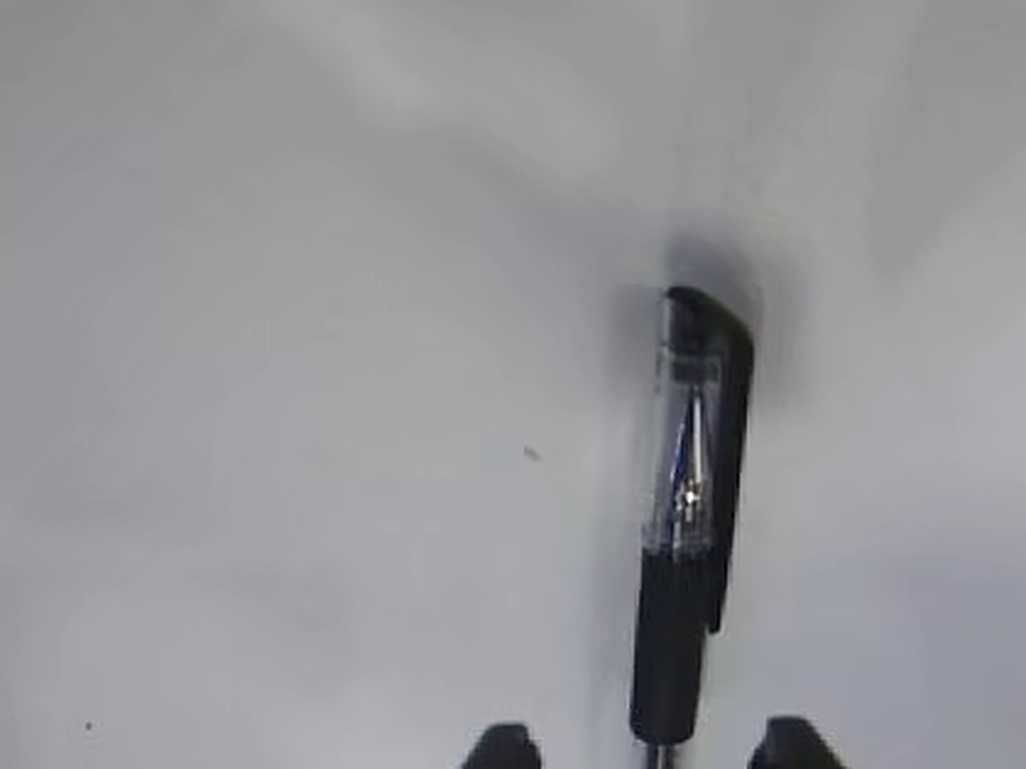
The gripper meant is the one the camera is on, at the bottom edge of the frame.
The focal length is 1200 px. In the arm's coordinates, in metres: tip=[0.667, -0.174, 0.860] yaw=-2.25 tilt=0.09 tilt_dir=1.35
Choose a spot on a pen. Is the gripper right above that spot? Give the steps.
Pen: pixel (703, 344)
Where the gripper would land: (657, 507)
Error right in the image ≈ 0.006 m
Error up in the image ≈ 0.024 m
Image right, in the arm's axes = (cos(yaw), sin(yaw)) = (cos(-2.25), sin(-2.25)) = (-0.628, -0.778)
Image up, in the arm's axes = (-sin(yaw), cos(yaw)) = (0.778, -0.628)
Move = error right × image right + error up × image up = 0.006 × (-0.628, -0.778) + 0.024 × (0.778, -0.628) = (0.015, -0.020) m
New position = tip + move = (0.667, -0.174) + (0.015, -0.020) = (0.682, -0.194) m
Distance to move = √(0.015² + (-0.020)²) = 0.025 m
Lined up (within 0.02 m)? 0.025 ≥ 0.02, so no
